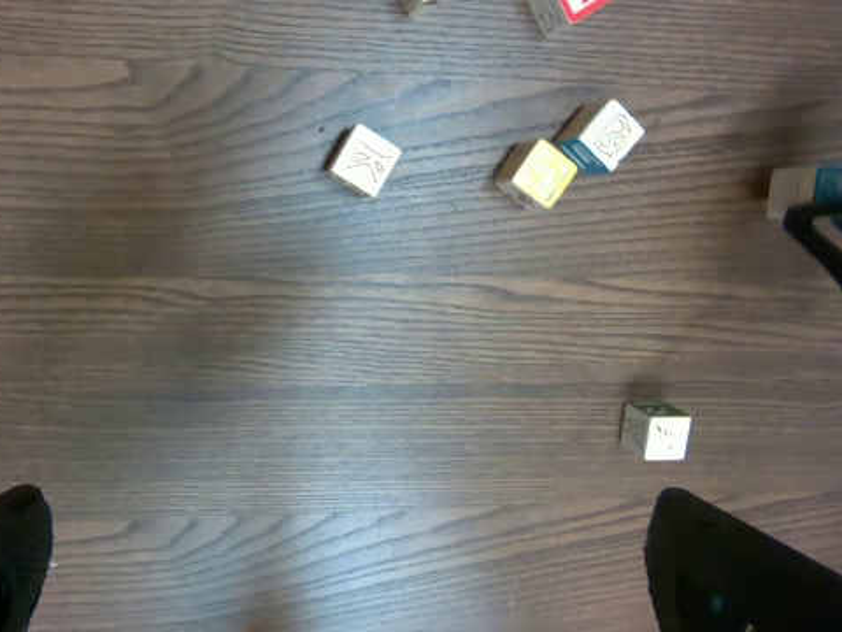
Camera's-eye view: which sideways move, left or right, would risk hitting the yellow wooden cube at <535, 176>?
right
Which arrow key, left or right, moves a cursor on this image from the blue-lettered cream block at <602, 134> toward the pale cream wooden cube at <363, 164>?
left
To guide a person at the camera from the yellow wooden cube at <535, 176> to the pale cream wooden cube at <363, 164>, do I say go left or right?
left
